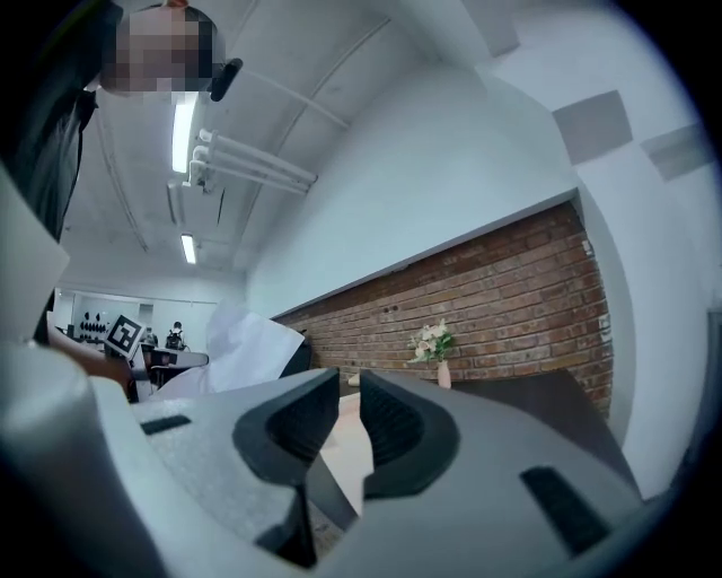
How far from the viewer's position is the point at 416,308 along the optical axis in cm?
96.4

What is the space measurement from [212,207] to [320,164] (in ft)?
5.12

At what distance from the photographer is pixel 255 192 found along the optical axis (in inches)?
83.70

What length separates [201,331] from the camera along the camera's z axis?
325.1 centimetres

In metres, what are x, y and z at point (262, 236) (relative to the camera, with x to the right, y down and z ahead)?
(-1.873, -1.075, 3.118)

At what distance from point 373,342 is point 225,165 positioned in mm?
2288

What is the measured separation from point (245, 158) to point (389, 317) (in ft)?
6.94

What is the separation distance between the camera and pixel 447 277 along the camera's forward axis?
2.775 feet

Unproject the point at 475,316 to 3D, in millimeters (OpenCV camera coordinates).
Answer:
(584, 130, 727)

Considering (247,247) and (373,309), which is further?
(247,247)

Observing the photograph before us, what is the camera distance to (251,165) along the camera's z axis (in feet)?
4.60

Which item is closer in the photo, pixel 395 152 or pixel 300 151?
pixel 395 152

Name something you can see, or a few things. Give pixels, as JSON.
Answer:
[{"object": "sheet", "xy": [254, 343]}]

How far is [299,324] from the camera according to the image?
200.6 centimetres

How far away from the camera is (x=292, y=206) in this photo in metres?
2.17

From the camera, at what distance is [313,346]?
5.740 ft

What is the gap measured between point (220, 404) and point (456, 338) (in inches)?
37.36

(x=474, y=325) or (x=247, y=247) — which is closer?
(x=474, y=325)
